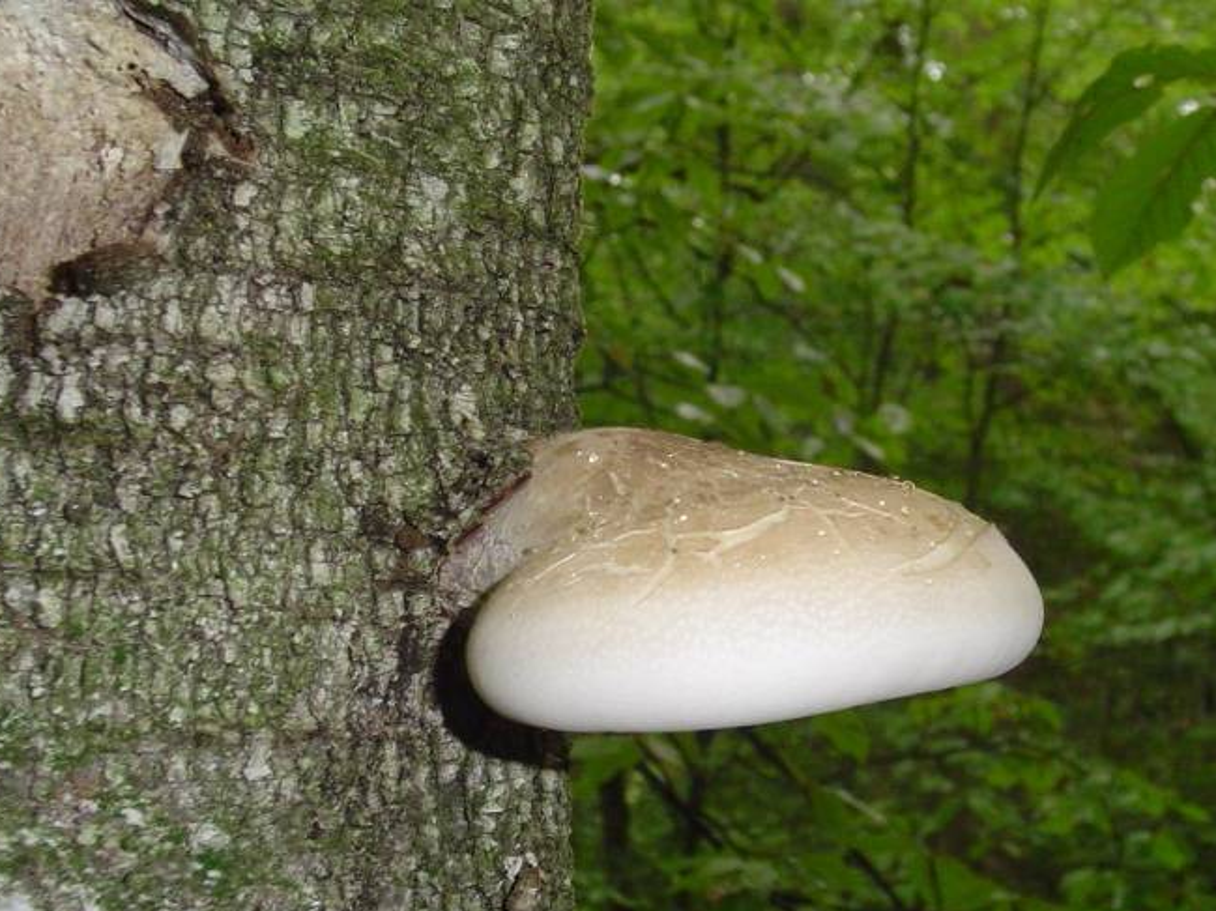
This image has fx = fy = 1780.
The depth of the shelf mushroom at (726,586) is 41.1 centimeters.
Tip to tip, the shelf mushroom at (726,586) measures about 14.0 centimeters.
